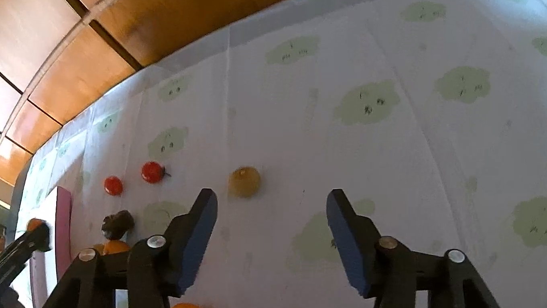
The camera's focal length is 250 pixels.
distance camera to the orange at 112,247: 20 cm
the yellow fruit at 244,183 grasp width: 3 cm
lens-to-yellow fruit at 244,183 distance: 20 cm
